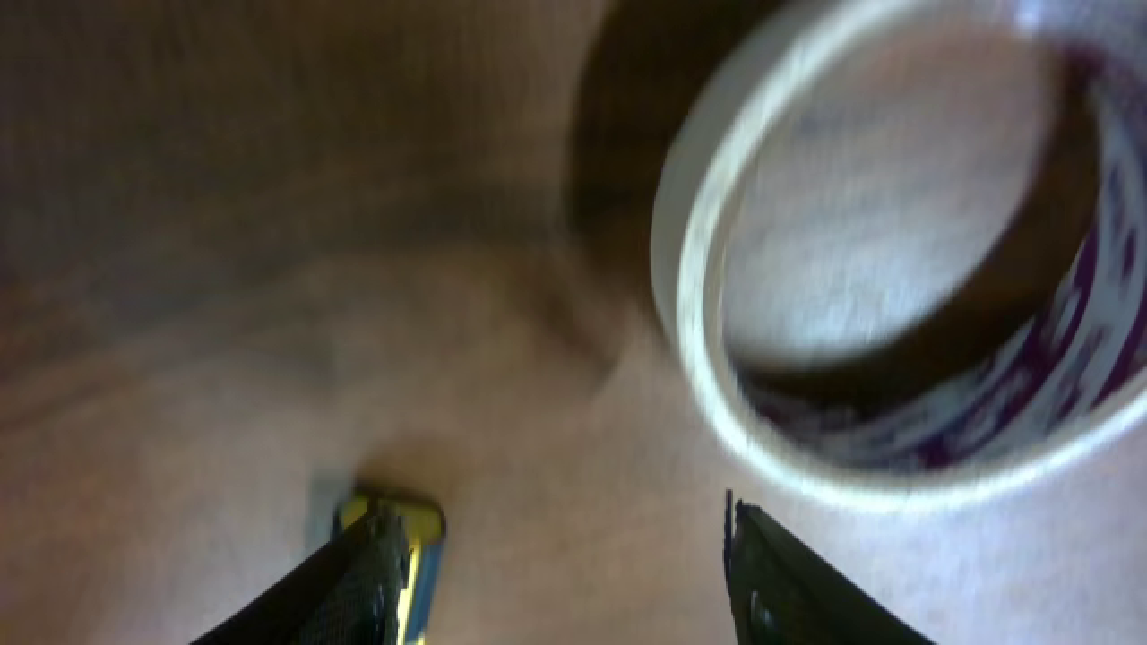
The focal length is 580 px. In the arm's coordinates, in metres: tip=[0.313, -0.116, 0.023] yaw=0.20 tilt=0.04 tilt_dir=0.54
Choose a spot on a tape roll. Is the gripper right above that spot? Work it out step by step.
Tape roll: pixel (1049, 400)
Spot straight below the gripper: (561, 422)
Offset right in the picture ≈ 0.090 m
Offset up in the picture ≈ 0.013 m
Picture right, in the arm's axes = (cos(yaw), sin(yaw)) = (cos(0.20), sin(0.20)) = (0.980, 0.199)
Picture up, in the arm's axes = (-sin(yaw), cos(yaw)) = (-0.199, 0.980)
Move = offset right × picture right + offset up × picture up = 0.090 × (0.980, 0.199) + 0.013 × (-0.199, 0.980) = (0.086, 0.031) m
New position = tip + move = (0.313, -0.116) + (0.086, 0.031) = (0.399, -0.085) m
Length of the move = √(0.086² + 0.031²) = 0.091 m
Lined up (within 0.02 m)? 0.091 ≥ 0.02, so no
